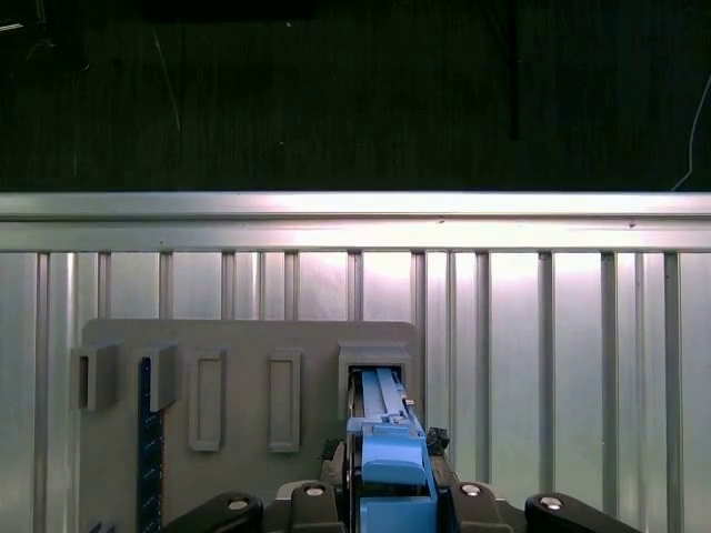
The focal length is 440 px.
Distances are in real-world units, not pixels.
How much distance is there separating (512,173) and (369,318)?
3.079ft

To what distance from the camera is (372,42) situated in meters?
1.091

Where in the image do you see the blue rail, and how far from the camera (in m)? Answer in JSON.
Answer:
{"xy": [390, 455], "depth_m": 0.122}

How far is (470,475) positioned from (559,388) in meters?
0.078

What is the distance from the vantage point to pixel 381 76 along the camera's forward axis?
1.089 m

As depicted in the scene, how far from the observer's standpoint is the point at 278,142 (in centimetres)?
108.8

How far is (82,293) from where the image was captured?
0.900 ft

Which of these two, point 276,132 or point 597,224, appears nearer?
point 597,224

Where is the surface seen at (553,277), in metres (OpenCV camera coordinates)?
(0.124, 0.004, 0.275)

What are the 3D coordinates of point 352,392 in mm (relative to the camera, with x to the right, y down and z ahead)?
(-1, 59, 213)

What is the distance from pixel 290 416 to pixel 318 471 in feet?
0.117

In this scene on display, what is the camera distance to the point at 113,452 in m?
0.263

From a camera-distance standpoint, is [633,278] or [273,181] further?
[273,181]

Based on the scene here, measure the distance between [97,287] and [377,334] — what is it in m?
0.178

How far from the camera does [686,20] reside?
1.108 m

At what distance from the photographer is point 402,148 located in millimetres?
1086

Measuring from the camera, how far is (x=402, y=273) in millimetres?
274
